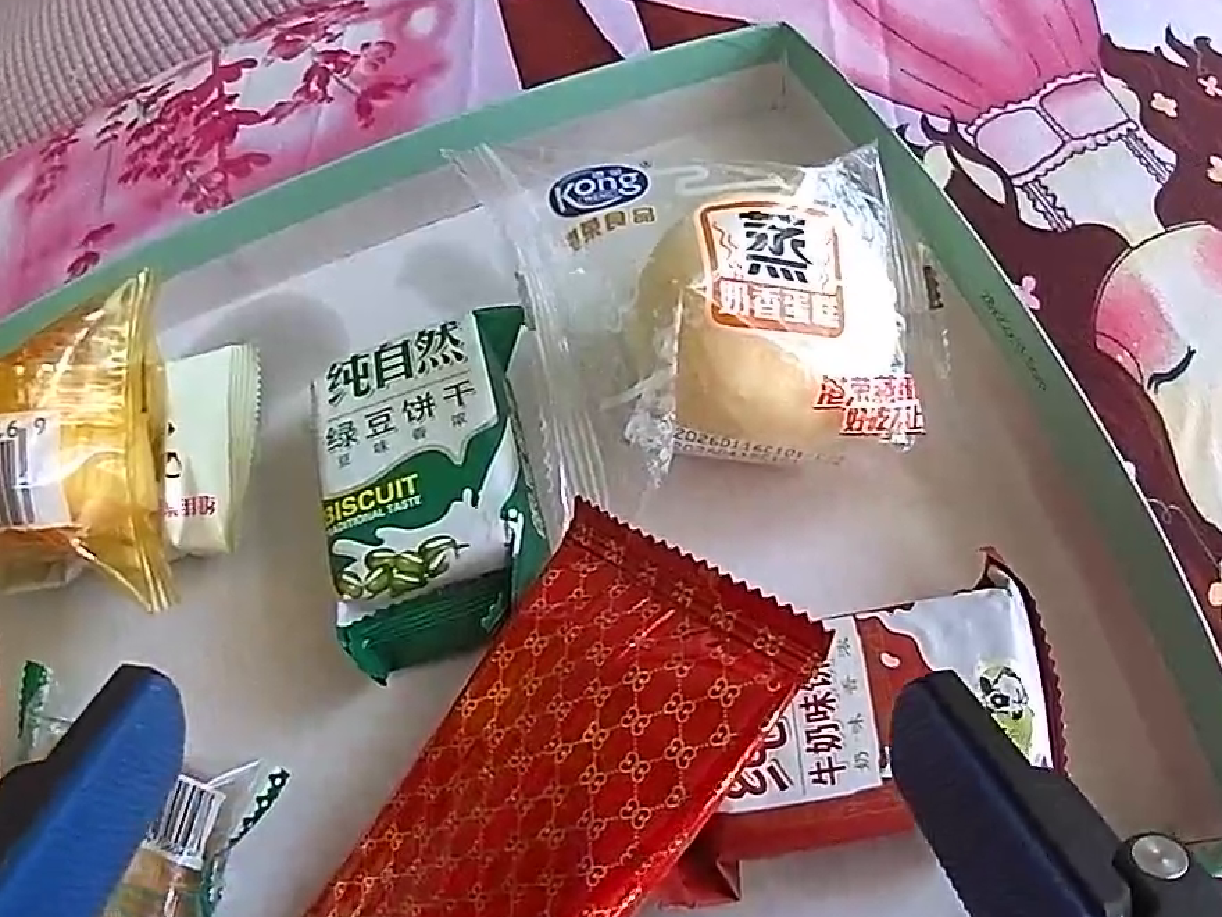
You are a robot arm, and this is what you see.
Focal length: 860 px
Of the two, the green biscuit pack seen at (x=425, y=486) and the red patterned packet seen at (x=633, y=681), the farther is the green biscuit pack.
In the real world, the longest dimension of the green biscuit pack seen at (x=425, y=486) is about 71mm.
